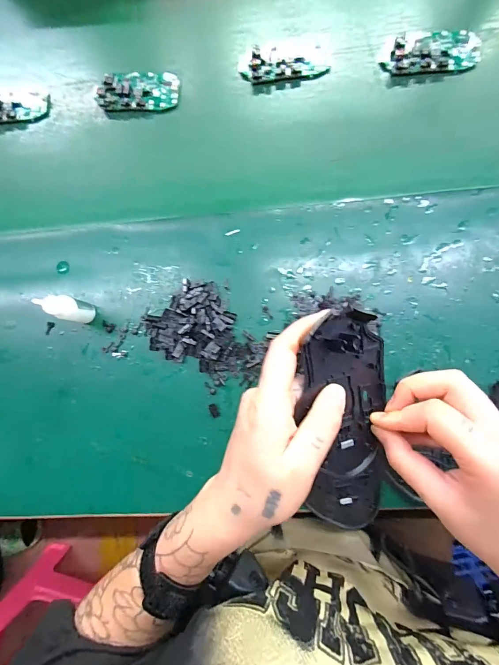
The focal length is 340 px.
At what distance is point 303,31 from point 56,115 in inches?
11.77

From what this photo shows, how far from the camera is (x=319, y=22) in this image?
15.28 inches

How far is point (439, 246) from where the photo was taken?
336 mm

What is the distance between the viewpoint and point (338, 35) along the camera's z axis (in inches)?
15.14

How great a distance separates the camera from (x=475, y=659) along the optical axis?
21.5cm

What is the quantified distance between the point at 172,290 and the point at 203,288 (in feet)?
0.11

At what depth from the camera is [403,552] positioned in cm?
38.7

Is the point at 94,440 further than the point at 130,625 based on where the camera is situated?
Yes

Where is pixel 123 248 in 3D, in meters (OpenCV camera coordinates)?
(-0.134, -0.090, 0.367)

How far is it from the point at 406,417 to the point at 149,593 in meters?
0.22

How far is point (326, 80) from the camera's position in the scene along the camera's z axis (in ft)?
1.24

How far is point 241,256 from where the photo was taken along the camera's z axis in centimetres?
35.6

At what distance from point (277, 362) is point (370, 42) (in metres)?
0.39

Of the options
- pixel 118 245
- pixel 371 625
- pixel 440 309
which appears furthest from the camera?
pixel 118 245

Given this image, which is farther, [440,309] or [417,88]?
[417,88]

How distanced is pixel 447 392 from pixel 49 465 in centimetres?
37.2

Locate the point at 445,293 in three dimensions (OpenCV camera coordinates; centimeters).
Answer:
(18.9, -3.7, 33.3)

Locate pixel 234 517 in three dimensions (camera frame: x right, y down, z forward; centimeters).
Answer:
(-0.9, 11.8, 21.9)

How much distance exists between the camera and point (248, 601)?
234 millimetres

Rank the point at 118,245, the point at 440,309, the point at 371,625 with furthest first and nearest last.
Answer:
the point at 118,245 > the point at 440,309 > the point at 371,625

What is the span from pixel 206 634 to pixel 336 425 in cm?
15.2

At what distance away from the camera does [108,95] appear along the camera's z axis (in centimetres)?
38.9

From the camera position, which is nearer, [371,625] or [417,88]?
[371,625]
